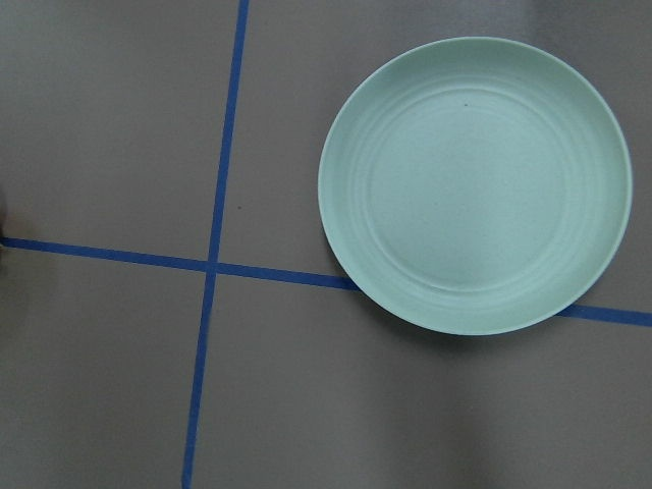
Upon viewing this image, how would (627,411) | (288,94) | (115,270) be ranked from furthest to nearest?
1. (115,270)
2. (288,94)
3. (627,411)

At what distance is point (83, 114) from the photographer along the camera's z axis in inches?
19.15

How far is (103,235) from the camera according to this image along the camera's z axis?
1.546 ft

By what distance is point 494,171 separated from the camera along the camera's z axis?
37.8 cm

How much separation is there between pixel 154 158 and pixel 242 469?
0.304 m

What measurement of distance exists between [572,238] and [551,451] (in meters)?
0.164

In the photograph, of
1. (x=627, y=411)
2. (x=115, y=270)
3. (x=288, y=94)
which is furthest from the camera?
(x=115, y=270)

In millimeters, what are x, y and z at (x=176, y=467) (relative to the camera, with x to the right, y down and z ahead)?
(-139, 209, 437)

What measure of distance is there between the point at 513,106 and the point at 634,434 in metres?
0.266

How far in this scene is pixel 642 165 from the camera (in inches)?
14.06

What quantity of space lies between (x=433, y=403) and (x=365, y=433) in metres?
0.063

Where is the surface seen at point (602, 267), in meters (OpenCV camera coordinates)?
(0.195, 0.017, 0.332)

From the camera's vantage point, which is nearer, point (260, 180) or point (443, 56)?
point (443, 56)

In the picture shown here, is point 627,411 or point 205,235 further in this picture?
point 205,235

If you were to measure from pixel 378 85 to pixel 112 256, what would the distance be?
0.997ft

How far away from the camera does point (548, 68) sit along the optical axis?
1.170ft

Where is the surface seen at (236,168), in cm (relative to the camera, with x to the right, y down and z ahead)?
(-8.4, -6.9, 44.0)

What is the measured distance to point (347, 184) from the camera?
1.297ft

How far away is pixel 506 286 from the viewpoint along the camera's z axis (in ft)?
1.205

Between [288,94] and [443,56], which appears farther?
[288,94]

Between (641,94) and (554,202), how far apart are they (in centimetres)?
10.5

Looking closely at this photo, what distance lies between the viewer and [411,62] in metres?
0.380

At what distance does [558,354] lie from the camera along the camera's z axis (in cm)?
36.4
